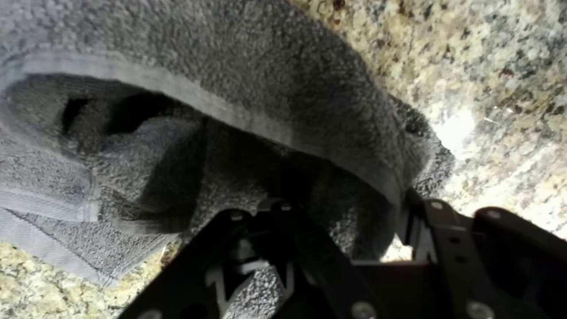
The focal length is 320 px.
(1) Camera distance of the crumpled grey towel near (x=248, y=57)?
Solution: 114mm
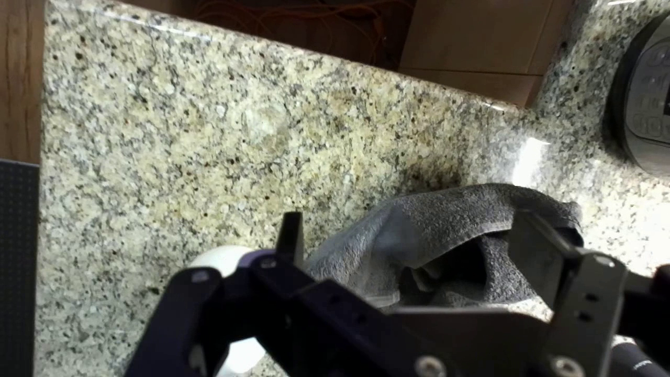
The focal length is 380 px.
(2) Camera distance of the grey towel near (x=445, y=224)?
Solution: 399mm
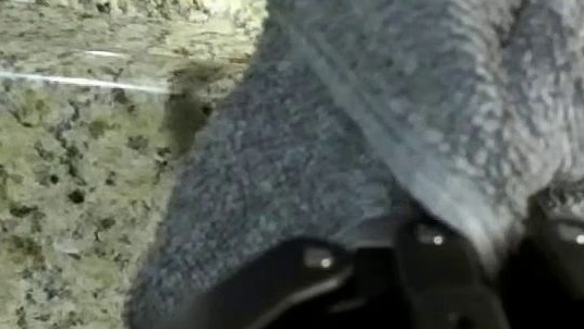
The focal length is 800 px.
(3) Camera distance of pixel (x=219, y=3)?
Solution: 426mm
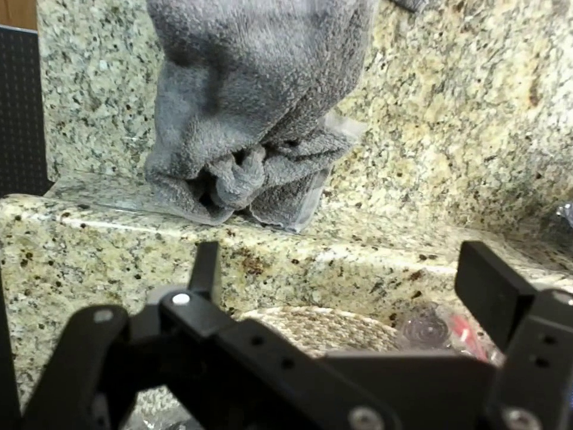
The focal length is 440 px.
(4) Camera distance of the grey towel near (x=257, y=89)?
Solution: 306mm
